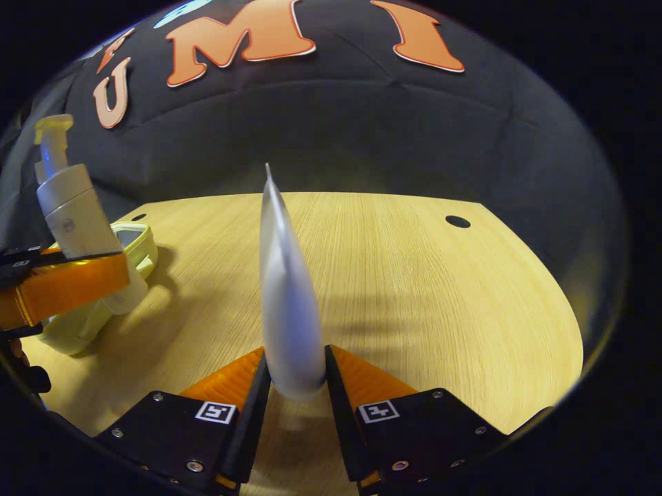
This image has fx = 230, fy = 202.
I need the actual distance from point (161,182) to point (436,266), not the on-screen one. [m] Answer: 0.737 meters
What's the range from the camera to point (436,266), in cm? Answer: 28.8 centimeters
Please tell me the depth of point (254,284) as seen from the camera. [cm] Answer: 26.0 centimeters
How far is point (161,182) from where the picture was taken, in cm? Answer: 50.2 centimeters
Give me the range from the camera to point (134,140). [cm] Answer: 37.3 centimeters
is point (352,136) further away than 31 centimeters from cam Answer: Yes
